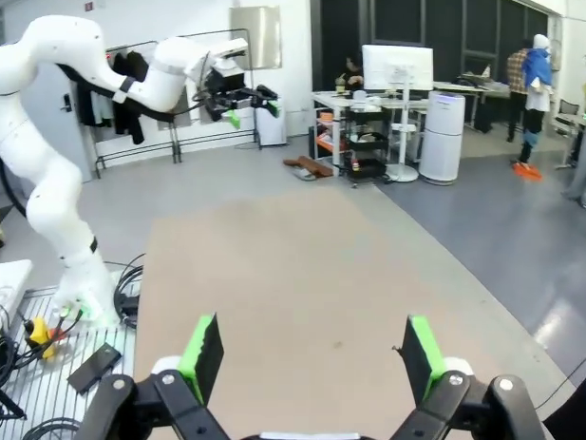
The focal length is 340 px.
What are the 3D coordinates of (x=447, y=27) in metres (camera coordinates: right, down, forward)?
(2.377, -2.971, 4.239)

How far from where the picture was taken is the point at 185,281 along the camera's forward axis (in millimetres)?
711

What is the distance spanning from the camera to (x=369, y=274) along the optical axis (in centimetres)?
70.5

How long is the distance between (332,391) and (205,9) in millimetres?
4148

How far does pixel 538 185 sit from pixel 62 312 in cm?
427.3

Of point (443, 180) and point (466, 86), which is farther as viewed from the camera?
point (466, 86)

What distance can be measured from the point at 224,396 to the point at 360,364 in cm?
22.3

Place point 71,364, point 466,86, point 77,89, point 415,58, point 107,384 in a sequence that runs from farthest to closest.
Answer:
1. point 466,86
2. point 77,89
3. point 415,58
4. point 71,364
5. point 107,384

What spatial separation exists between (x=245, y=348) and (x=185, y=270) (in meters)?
0.277

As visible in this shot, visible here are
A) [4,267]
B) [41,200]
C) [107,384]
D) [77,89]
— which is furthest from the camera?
[77,89]

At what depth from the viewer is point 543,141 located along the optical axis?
463.8 centimetres

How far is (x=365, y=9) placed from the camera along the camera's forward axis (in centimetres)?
411.2

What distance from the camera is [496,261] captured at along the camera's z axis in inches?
82.98

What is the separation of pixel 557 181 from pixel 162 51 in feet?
14.399

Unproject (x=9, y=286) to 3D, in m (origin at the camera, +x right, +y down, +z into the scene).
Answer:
(-0.910, 0.210, 0.795)

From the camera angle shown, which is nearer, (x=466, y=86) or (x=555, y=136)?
(x=466, y=86)

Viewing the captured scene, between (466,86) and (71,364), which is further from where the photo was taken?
(466,86)

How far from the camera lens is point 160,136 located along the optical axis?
13.211 feet

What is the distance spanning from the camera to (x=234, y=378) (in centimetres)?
49.7

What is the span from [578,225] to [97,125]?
17.334 ft

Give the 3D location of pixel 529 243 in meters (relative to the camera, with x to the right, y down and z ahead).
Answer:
(1.896, 0.186, 2.250)

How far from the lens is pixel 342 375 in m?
0.495

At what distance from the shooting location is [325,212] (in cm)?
94.3
